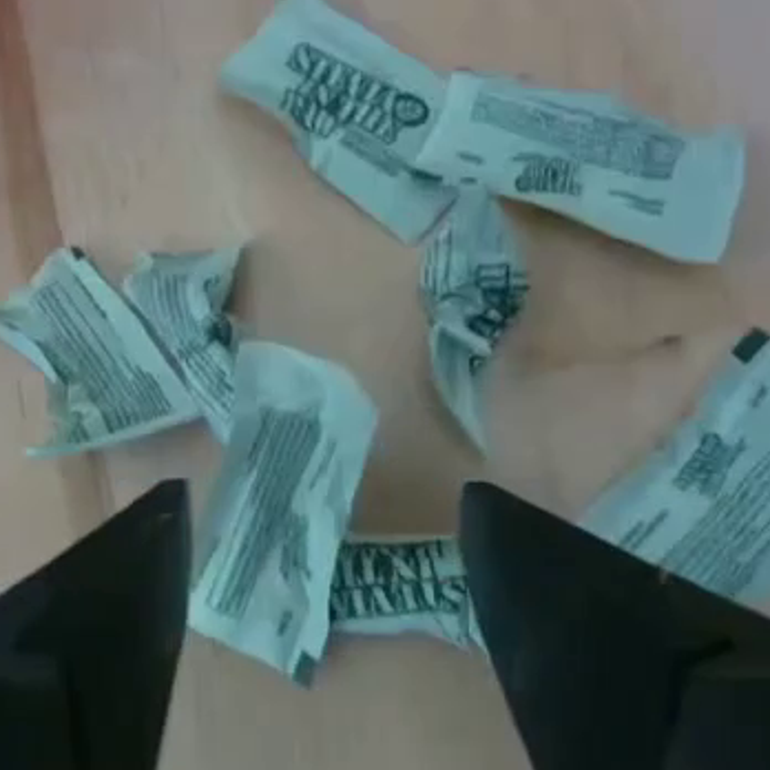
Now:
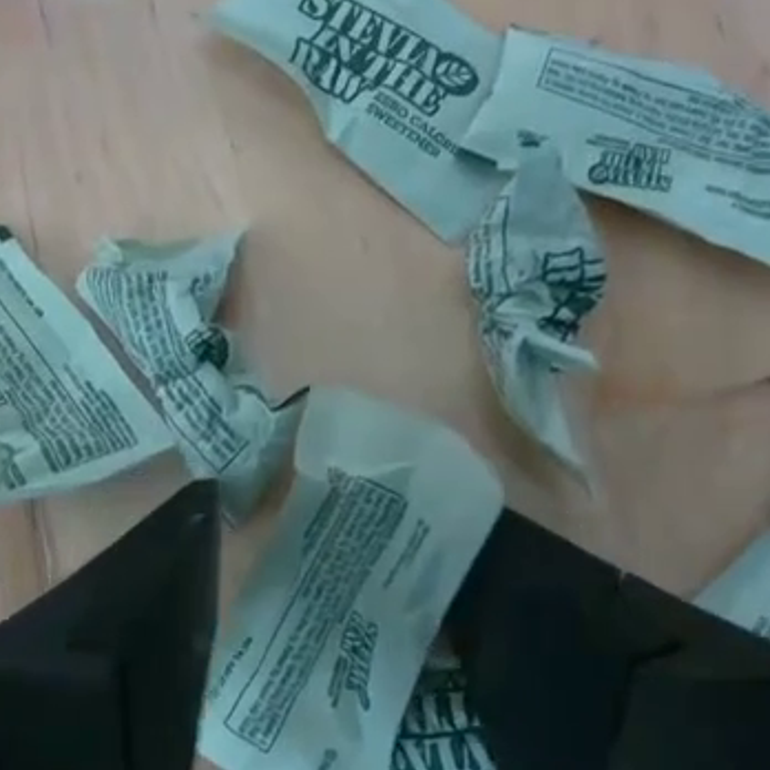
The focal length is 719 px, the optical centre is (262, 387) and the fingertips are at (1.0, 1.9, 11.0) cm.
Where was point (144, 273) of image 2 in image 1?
[170, 276]
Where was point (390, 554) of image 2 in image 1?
[312, 466]
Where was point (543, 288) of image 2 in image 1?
[476, 292]
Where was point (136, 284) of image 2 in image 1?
[164, 284]
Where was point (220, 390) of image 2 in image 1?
[224, 360]
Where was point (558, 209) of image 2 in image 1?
[489, 231]
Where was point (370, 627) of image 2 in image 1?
[303, 520]
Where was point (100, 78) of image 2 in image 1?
[138, 128]
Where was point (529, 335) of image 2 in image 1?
[450, 327]
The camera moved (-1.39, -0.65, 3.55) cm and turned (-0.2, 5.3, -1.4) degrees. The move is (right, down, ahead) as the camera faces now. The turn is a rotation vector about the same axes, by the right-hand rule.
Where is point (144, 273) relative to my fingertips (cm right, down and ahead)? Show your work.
Match in image 1: (170, 276)
Lens distortion: small
With the camera's turn undone = (170, 276) rotated by (0.2, -5.3, 1.4) degrees = (104, 269)
Parallax in x = 104 - 144 = -40 px
Pixels from centre = 104 - 262 = -158 px
Depth = (focal length * move right - pixels from centre * move ahead) / parallax = (719 * (-1.39) - (-158) * 3.55) / (-40) = (-999.41 - (-560.9)) / (-40) = -438.51 / (-40) = 11.0 cm
Right of the camera = (x - centre x) * depth / focal length = (144 - 262) * 11.0 / 719 = -1.8 cm
Down from the camera = (y - centre y) * depth / focal length = (273 - 387) * 11.0 / 719 = -1.7 cm
Offset = (right, down, depth) - fingertips = (-1.8, -1.7, 11.0) - (1.0, 1.9, 11.0) = (-2.8, -3.6, 0.0) cm
Would the fingertips close on that exact spot? no
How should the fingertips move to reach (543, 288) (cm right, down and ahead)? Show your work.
Match in image 1: (476, 292)
Lens distortion: small
With the camera's turn undone = (476, 292) rotated by (0.2, -5.3, 1.4) degrees = (408, 296)
Parallax in x = 408 - 543 = -135 px
Pixels from centre = 408 - 262 = 146 px
Depth = (focal length * move right - pixels from centre * move ahead) / parallax = (719 * (-1.39) - 146 * 3.55) / (-135) = (-999.41 - 518.3) / (-135) = -1517.71 / (-135) = 11.2 cm
Right of the camera = (x - centre x) * depth / focal length = (543 - 262) * 11.2 / 719 = 4.4 cm
Down from the camera = (y - centre y) * depth / focal length = (288 - 387) * 11.2 / 719 = -1.5 cm
Offset = (right, down, depth) - fingertips = (4.4, -1.5, 11.2) - (1.0, 1.9, 11.0) = (3.4, -3.4, 0.2) cm
Would the fingertips close on that exact spot? no
